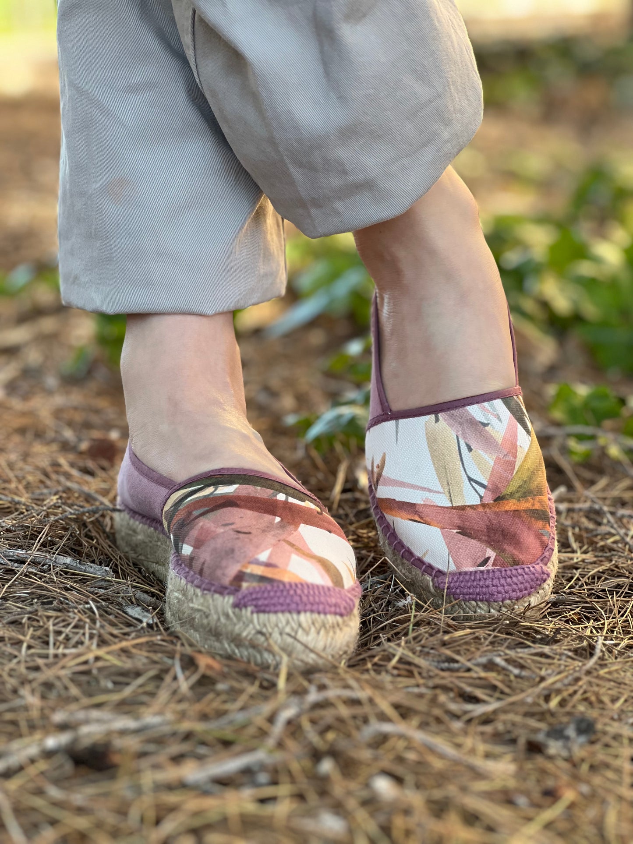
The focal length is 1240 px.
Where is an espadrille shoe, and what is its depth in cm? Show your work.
Pixel: (461, 499)
Edge pixels: (376, 307), (512, 609)
Size in pixels = sqrt((512 - 376)**2 + (609 - 307)**2) = 331 px
True size ~ 16.8 cm
Depth = focal length * true size / size in pixels = 1240 * 16.8 / 331 = 62.9 cm
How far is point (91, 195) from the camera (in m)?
0.630
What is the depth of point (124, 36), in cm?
62.5
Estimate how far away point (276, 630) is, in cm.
53.9
